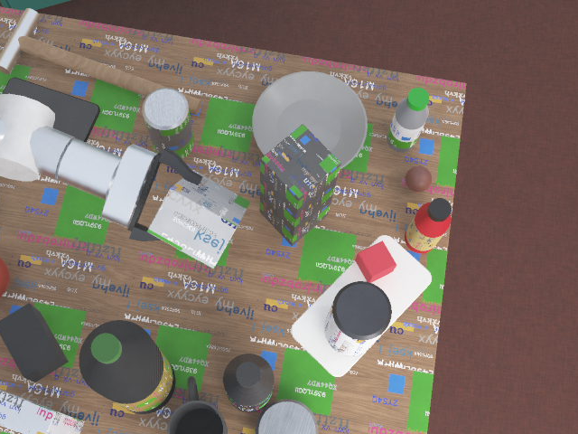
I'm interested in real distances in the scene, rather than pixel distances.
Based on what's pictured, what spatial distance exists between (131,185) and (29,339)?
10.54 inches

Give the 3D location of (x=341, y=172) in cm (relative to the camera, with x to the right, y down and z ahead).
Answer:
(8.1, -6.9, 124.6)

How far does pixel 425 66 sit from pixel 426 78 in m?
1.042

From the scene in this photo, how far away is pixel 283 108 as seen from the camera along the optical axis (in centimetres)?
127.0

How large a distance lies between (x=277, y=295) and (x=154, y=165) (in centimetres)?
28.4

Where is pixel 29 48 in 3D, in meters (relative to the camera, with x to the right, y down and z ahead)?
(-0.412, -0.267, 1.268)

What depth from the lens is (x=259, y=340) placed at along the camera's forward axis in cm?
116.0

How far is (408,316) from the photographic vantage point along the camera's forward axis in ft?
3.869

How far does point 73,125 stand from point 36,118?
227 mm

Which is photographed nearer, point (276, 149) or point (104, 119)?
point (276, 149)

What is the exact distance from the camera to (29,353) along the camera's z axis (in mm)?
1082

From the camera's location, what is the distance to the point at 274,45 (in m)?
2.313

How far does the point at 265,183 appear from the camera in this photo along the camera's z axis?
1080 mm

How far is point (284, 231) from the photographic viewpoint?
1178 mm

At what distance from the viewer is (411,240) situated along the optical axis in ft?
3.875
